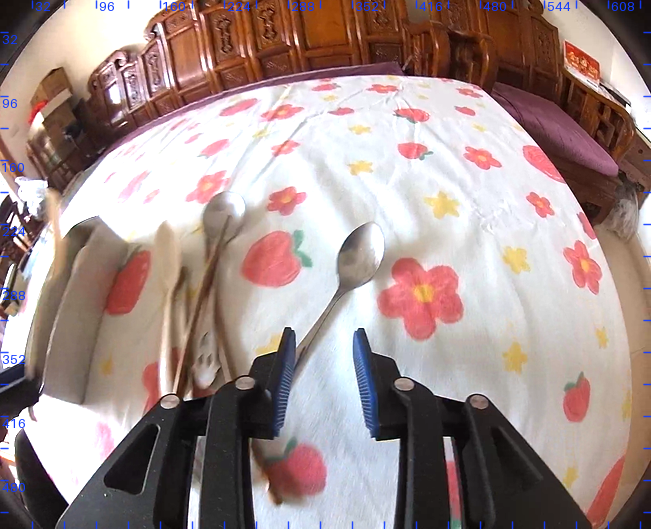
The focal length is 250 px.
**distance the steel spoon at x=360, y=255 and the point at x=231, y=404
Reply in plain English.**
They're about 11.5 cm apart.

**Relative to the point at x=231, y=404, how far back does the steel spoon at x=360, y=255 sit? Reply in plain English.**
The gap is 8.9 cm.

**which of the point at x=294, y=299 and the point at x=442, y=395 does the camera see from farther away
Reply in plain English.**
I'd go with the point at x=294, y=299.

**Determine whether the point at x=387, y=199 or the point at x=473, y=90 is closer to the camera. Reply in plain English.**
The point at x=387, y=199 is the nearer one.

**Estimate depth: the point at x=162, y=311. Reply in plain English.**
Around 17.2 cm.

